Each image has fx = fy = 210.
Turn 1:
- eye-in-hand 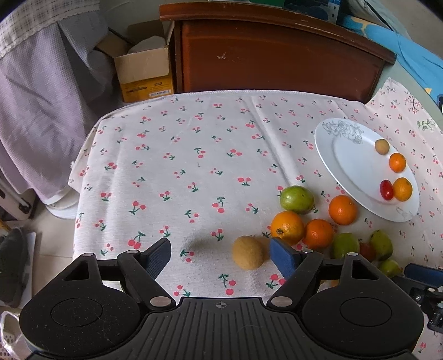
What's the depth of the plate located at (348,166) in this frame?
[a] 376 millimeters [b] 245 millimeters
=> [b]
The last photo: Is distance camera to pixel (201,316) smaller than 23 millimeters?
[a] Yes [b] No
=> [b]
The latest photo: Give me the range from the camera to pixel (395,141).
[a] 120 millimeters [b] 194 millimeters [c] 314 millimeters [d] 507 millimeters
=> [c]
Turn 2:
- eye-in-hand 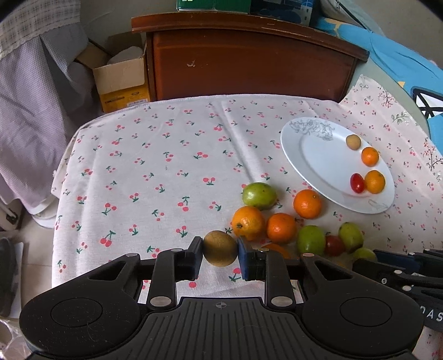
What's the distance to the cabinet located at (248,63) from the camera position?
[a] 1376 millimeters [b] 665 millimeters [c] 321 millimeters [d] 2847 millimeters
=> [c]
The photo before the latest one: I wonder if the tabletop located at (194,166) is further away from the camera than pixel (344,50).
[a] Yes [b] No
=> [b]
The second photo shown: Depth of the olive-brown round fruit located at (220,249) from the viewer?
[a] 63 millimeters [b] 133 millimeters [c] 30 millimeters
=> [b]
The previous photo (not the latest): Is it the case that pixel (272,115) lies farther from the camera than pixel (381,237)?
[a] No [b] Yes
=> [b]
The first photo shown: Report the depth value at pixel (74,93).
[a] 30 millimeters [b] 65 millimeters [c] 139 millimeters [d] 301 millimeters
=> [d]
